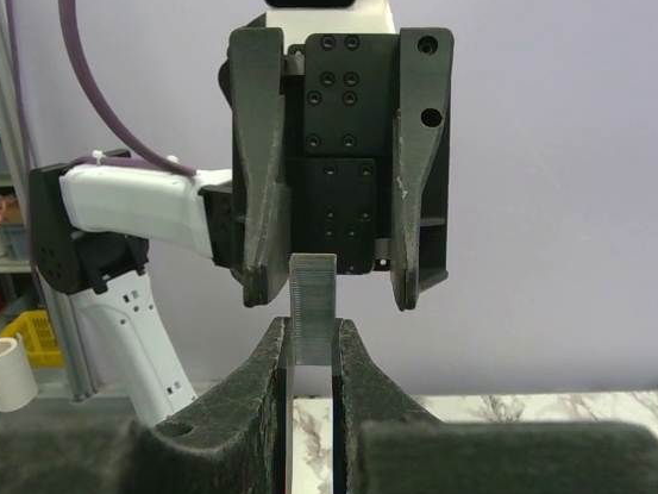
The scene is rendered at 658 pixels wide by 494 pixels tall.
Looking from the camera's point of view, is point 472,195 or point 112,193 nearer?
point 112,193

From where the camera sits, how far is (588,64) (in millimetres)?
681

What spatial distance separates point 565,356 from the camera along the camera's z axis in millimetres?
848

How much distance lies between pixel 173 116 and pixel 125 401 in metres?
0.46

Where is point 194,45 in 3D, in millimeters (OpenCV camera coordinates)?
(-173, -259, 674)

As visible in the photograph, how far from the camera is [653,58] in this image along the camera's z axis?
0.68 meters

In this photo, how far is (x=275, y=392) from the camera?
0.09 meters

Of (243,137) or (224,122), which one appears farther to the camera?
(224,122)

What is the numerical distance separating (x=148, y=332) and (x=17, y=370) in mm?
416

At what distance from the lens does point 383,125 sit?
21.6 centimetres

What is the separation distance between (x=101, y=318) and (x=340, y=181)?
372mm

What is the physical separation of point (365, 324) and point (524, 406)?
28.3 cm

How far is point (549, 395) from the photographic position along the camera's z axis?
0.82m

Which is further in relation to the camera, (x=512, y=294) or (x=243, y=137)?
(x=512, y=294)

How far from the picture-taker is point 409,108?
19.3cm

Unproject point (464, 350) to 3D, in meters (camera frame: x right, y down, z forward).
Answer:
(0.224, 0.171, 0.843)

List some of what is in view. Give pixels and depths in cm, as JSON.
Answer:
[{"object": "tape roll", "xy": [5, 374], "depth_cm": 77.8}]

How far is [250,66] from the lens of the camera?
0.668ft
